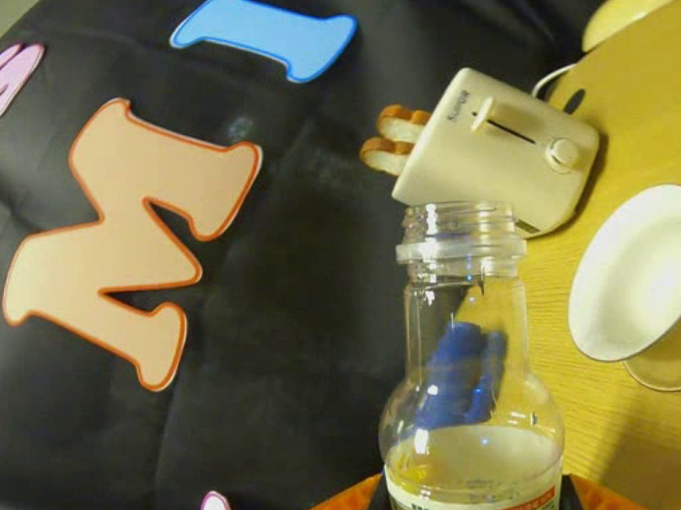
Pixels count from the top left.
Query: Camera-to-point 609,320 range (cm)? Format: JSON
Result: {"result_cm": 14.8}
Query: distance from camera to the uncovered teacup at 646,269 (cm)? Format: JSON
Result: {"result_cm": 14.7}
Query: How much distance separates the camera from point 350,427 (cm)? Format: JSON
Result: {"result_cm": 52.4}
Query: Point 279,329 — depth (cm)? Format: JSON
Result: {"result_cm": 52.7}
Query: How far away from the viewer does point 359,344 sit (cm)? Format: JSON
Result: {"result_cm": 53.8}
